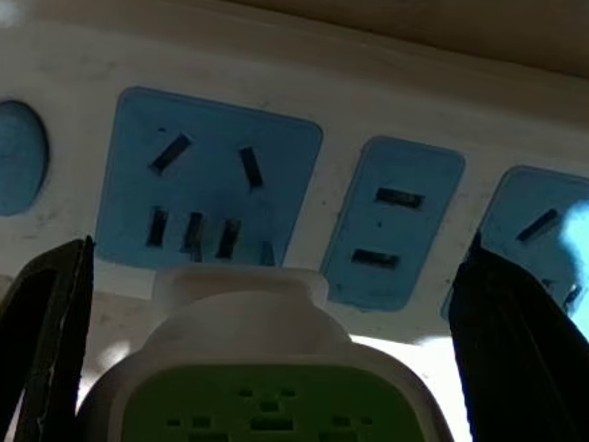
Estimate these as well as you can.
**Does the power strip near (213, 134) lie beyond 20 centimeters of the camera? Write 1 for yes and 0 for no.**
0

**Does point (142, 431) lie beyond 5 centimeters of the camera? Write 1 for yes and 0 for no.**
1

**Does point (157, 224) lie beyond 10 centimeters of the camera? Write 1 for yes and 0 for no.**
1

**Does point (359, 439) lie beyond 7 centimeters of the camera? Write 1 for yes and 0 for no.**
1

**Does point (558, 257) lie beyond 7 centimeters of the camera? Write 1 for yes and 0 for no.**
1

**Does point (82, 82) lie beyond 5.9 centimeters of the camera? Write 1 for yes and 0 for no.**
1

